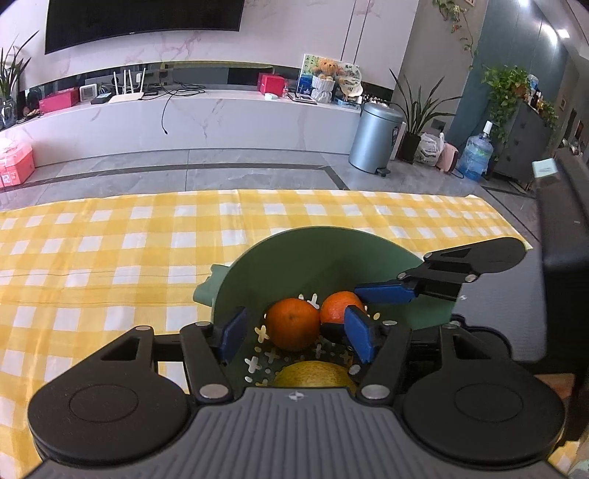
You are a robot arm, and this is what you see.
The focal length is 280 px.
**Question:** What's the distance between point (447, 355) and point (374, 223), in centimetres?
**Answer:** about 35.3 centimetres

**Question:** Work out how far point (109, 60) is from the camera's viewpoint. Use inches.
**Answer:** about 40.4 inches

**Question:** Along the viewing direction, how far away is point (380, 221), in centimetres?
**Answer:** about 41.4 centimetres

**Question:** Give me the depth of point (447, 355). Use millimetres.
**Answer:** about 68 millimetres

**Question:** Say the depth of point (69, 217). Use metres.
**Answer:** about 0.289 metres

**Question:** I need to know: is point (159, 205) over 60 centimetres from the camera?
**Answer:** no

